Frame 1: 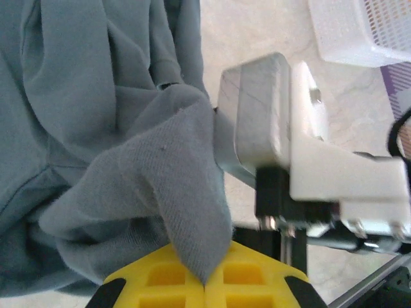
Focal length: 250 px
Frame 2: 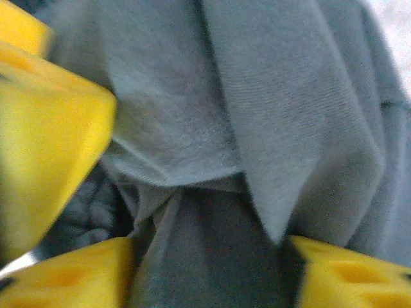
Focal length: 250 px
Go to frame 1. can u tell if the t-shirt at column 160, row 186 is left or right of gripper left
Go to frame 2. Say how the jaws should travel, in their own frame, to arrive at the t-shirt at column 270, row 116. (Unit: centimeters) 1.7 cm to the right, 5.1 cm up, 0.1 cm back
